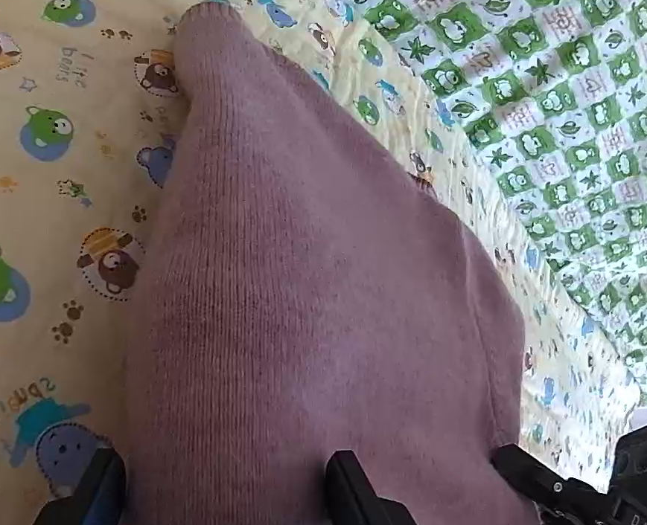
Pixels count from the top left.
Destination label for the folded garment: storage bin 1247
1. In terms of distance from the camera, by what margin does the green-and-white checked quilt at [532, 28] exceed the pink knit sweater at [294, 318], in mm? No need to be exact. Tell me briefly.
About 225mm.
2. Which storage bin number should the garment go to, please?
Storage bin 1247
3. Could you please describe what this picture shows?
A mauve-pink knitted garment lies on a pale yellow sheet with cartoon animal prints, beside a green-and-white patterned fabric, with black gripper parts along the bottom edge.
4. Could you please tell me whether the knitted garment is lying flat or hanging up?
The knitted garment is lying flat on the printed fabric.
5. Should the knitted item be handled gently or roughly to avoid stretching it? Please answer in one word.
Gently
